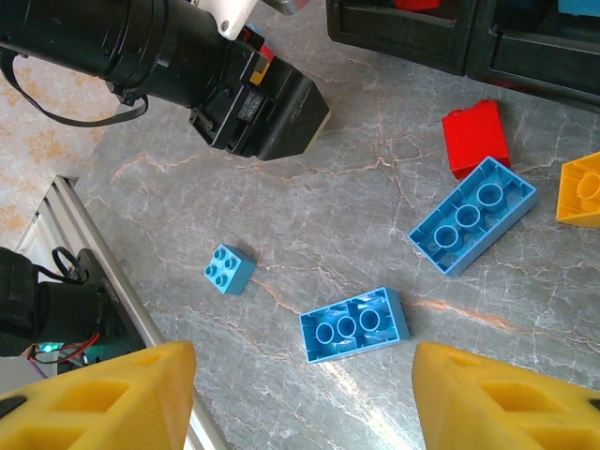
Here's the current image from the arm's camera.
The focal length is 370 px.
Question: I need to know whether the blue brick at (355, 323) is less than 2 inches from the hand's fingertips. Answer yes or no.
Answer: no

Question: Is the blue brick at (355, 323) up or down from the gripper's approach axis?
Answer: down

